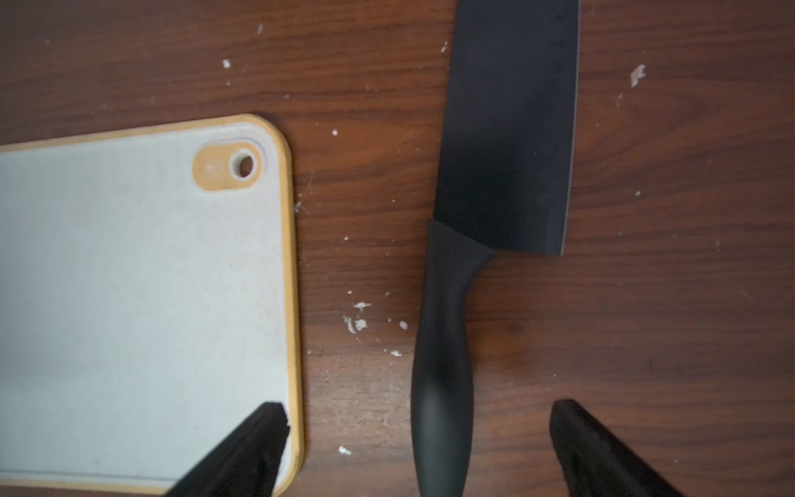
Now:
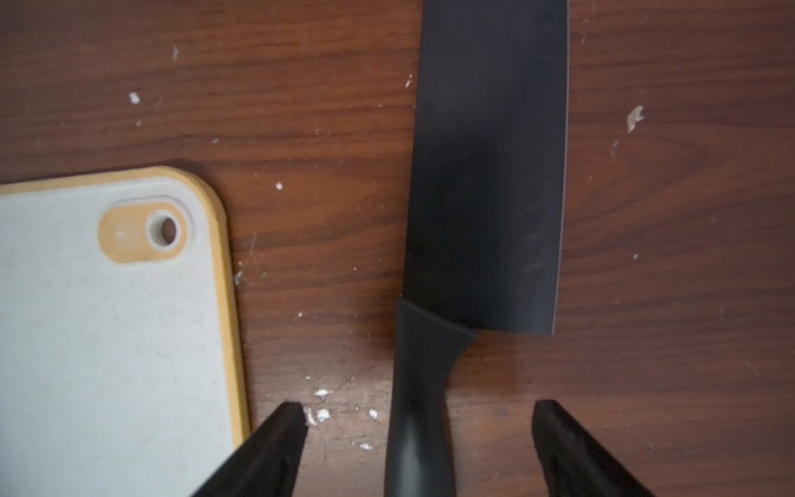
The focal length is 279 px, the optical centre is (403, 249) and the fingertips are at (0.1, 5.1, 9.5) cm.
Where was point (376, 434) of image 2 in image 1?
[405, 343]
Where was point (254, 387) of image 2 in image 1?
[305, 298]
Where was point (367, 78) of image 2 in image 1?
[409, 45]
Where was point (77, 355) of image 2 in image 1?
[168, 265]
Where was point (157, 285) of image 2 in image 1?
[234, 209]
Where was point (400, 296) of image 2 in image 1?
[431, 222]
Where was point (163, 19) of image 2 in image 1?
[252, 3]
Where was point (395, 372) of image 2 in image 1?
[424, 284]
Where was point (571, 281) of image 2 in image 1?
[579, 214]
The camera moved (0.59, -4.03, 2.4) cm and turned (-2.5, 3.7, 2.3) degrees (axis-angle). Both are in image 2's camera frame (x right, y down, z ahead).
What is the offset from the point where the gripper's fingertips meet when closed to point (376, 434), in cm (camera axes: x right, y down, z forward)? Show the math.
Match in image 1: (405, 343)
Lens distortion: small
With the camera's turn undone = (405, 343) rotated by (2.5, -3.7, -2.3) degrees = (391, 330)
Shift in y = 330 - 434 = -104 px
Pixels from centre = 330 - 249 = 81 px
Depth = (focal length * move down - pixels from centre * move ahead) / shift = (279 * (-4.03) - 81 * 2.4) / (-104) = (-1124.37 - 194.4) / (-104) = -1318.77 / (-104) = 12.7 cm
Right of the camera: about -1.3 cm
Down from the camera: about 7.9 cm
From the fingertips = (right, down, depth) - fingertips = (-1.3, 7.9, 12.7) - (0.1, 5.1, 9.5) = (-1.4, 2.8, 3.2) cm
If I closed now, would that point be between the fingertips? no
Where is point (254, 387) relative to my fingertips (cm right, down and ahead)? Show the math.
Match in image 1: (305, 298)
Lens distortion: small
With the camera's turn undone = (305, 298) rotated by (2.5, -3.7, -2.3) degrees = (287, 291)
Shift in y = 291 - 387 = -96 px
Pixels from centre = 291 - 249 = 42 px
Depth = (focal length * move down - pixels from centre * move ahead) / shift = (279 * (-4.03) - 42 * 2.4) / (-96) = (-1124.37 - 100.8) / (-96) = -1225.17 / (-96) = 12.8 cm
Right of the camera: about -6.9 cm
Down from the camera: about 5.9 cm
From the fingertips = (right, down, depth) - fingertips = (-6.9, 5.9, 12.8) - (0.1, 5.1, 9.5) = (-7.0, 0.8, 3.3) cm
If I closed now, would that point be between the fingertips? no
